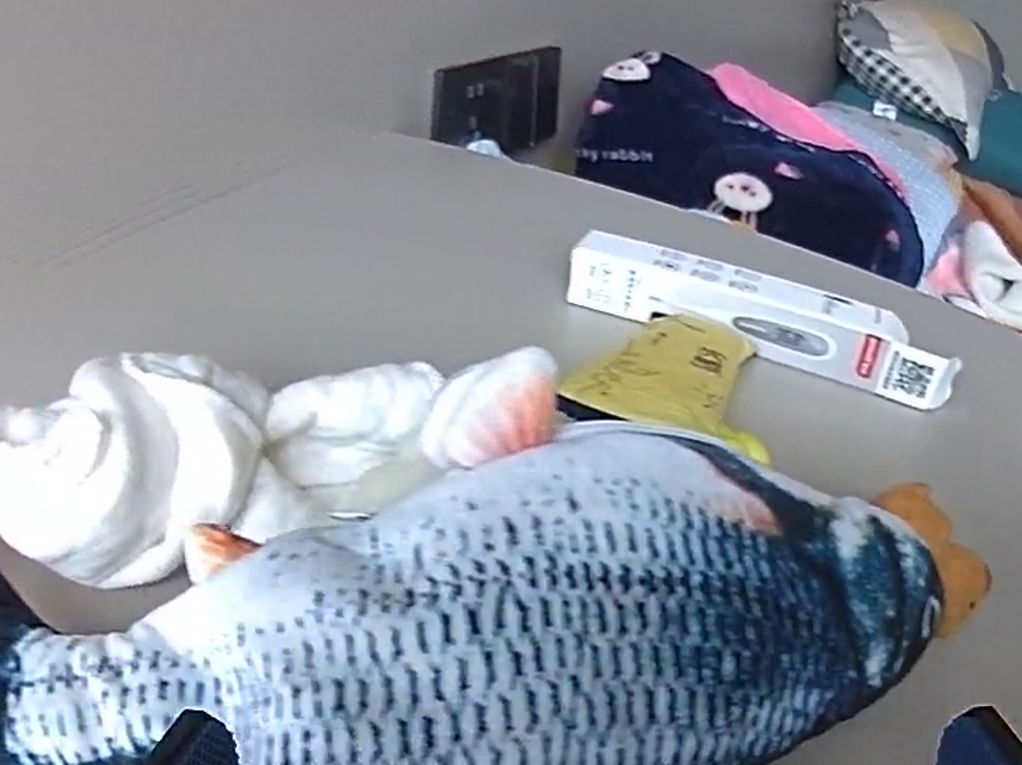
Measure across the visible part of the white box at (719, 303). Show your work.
True size: about 17.1 cm
Edge pixels: (570, 258), (955, 374)
Size in the image = sqrt((955 - 570)^2 + (374 - 258)^2) = 402 px
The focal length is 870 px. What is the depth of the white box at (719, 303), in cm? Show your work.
Depth = focal length * true size / size in the image = 870 * 17.1 / 402 = 37.0 cm
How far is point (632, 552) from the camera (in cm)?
17.0
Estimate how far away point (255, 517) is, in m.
0.221
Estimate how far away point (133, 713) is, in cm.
15.5
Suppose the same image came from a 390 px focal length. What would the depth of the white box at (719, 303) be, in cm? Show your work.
Depth = focal length * true size / size in the image = 390 * 17.1 / 402 = 16.6 cm
